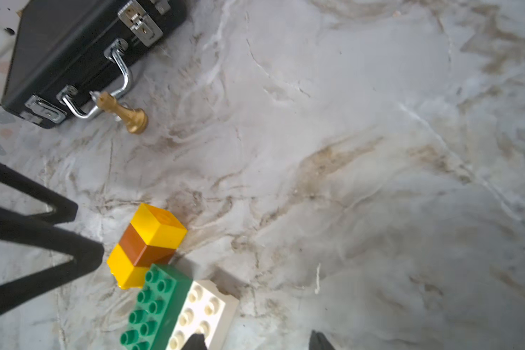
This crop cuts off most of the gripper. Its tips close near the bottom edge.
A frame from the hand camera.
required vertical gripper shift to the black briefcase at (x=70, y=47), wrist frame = 12.3 centimeters up
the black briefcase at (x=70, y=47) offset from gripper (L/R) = 22.7 centimeters left
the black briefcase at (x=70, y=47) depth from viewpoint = 28.3 centimeters
